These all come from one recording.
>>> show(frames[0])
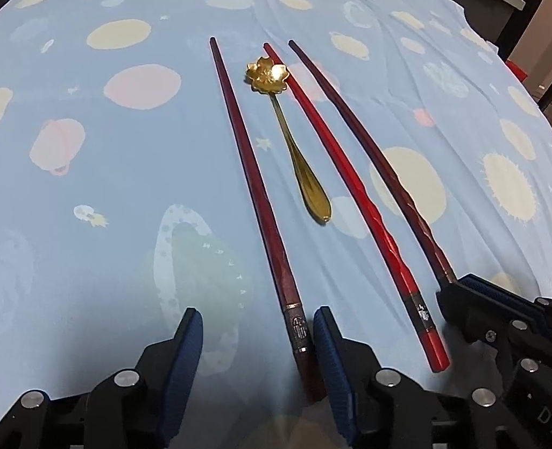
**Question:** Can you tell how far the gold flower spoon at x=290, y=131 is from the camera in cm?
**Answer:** That's 18 cm.

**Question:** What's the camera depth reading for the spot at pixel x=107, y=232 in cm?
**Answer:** Maybe 13 cm.

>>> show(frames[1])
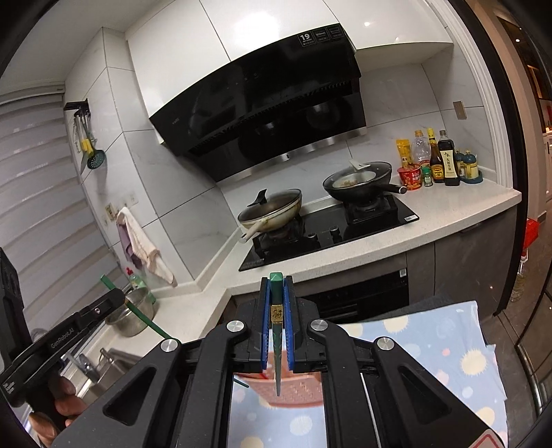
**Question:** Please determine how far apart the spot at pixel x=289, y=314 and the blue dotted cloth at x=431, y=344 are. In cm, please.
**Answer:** Somewhere around 45 cm.

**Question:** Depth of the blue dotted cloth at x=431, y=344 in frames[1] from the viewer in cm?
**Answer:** About 32 cm.

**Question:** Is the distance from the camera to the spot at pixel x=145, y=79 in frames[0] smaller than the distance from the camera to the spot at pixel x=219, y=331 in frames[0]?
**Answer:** No

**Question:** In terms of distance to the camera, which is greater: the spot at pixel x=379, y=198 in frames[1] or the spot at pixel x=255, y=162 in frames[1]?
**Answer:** The spot at pixel x=255, y=162 in frames[1].

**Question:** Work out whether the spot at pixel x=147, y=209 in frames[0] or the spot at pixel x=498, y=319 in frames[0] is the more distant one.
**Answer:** The spot at pixel x=147, y=209 in frames[0], by depth.

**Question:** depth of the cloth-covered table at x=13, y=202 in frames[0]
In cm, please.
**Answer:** 13 cm.

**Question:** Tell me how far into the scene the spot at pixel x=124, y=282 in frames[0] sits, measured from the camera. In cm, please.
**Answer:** It's roughly 12 cm from the lens.

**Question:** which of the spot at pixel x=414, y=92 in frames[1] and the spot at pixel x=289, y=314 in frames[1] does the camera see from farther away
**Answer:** That's the spot at pixel x=414, y=92 in frames[1].

